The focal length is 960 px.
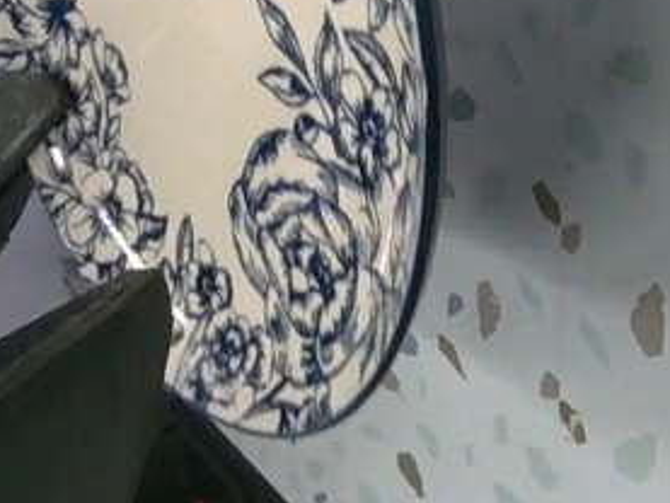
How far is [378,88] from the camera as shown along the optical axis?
0.190 metres

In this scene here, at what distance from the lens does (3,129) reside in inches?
12.44

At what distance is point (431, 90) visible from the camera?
150 mm

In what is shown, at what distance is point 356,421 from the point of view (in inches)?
16.40

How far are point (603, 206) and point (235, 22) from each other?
10.7cm

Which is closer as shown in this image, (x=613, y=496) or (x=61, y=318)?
(x=61, y=318)

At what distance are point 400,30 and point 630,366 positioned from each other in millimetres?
130

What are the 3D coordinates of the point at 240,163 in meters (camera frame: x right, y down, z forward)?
(-0.023, -0.023, 0.245)

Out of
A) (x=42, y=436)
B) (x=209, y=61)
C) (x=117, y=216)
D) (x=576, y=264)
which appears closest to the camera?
(x=42, y=436)

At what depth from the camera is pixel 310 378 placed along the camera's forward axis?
0.756 ft

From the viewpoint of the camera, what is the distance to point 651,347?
9.67 inches

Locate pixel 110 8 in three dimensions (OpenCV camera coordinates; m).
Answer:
(-0.064, -0.070, 0.277)

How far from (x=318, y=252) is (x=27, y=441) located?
0.128 metres

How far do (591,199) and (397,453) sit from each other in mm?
172

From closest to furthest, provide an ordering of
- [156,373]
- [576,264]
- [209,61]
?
[156,373] → [209,61] → [576,264]

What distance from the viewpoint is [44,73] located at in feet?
1.015

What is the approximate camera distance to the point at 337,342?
222 millimetres

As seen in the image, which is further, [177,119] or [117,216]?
[117,216]

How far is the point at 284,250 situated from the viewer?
23.9cm

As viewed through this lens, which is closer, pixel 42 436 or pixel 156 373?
pixel 42 436

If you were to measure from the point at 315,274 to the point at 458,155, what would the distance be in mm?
94

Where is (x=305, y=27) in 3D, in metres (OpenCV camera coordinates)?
(-0.006, -0.049, 0.207)
